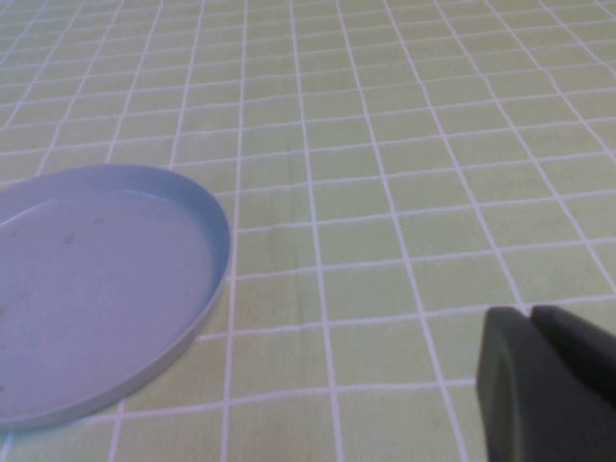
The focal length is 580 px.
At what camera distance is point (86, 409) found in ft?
0.886

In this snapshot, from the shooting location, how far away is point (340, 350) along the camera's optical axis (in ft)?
0.944

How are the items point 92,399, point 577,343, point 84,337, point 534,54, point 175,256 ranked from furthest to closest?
1. point 534,54
2. point 175,256
3. point 84,337
4. point 92,399
5. point 577,343

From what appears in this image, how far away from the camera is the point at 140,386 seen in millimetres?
282

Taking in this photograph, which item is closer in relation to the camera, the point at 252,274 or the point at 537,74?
the point at 252,274

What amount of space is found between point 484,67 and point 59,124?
14.02 inches

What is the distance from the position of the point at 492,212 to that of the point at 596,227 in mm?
57

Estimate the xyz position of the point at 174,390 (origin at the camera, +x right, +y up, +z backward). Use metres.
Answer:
(-0.063, -0.070, -0.280)

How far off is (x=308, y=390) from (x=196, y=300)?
0.085 metres

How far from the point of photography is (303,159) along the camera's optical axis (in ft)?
1.366

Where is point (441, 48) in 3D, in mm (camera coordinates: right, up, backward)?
(121, 175, -528)

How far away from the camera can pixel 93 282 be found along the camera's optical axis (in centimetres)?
33.7

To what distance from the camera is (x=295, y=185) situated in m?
0.394

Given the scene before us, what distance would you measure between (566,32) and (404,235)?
1.027 feet

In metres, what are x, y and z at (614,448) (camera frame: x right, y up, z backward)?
(0.036, -0.024, -0.068)

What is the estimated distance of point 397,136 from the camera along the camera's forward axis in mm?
428

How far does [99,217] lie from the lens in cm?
38.2

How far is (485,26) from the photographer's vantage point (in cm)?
55.3

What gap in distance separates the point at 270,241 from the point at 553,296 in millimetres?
160

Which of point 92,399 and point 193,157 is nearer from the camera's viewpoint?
point 92,399

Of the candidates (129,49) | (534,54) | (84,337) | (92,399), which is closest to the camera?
(92,399)

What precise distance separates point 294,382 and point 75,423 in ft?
0.335
